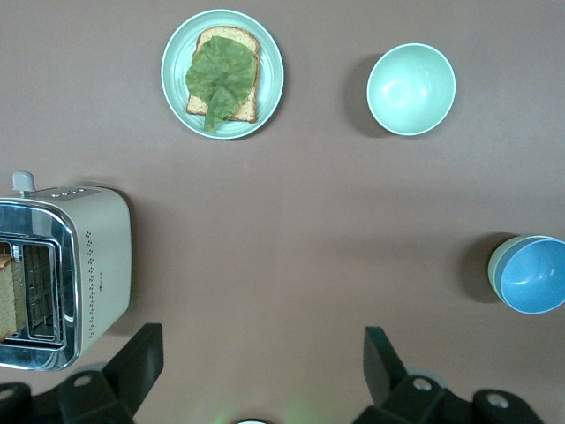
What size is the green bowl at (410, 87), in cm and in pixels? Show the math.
True span: about 13.6 cm
Opposite edges: (410, 43), (410, 135)
Apparent span = 135 - 43 = 92 px
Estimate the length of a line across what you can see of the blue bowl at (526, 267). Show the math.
True span: about 12.9 cm
Opposite edges: (527, 237), (527, 313)
Apparent span = 313 - 237 = 76 px
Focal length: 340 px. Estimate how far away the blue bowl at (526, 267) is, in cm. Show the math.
Depth = focal length * true span / apparent span = 340 * 12.9 / 76 = 57.7 cm
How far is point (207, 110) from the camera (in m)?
0.552
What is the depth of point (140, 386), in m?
0.128
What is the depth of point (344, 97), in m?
0.576
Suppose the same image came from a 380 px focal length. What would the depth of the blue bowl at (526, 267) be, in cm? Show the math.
Depth = focal length * true span / apparent span = 380 * 12.9 / 76 = 64.5 cm
